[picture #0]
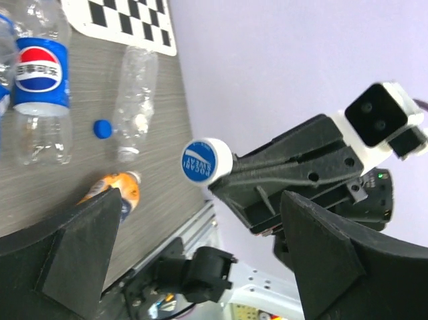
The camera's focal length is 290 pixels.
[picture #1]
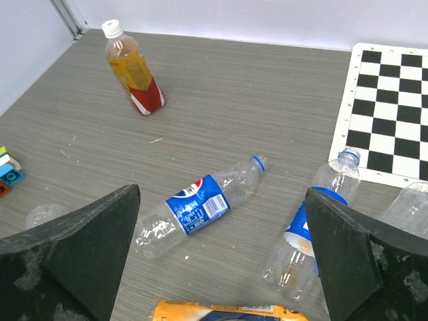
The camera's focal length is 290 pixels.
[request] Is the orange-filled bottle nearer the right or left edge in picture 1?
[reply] left
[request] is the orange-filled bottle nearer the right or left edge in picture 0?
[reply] left
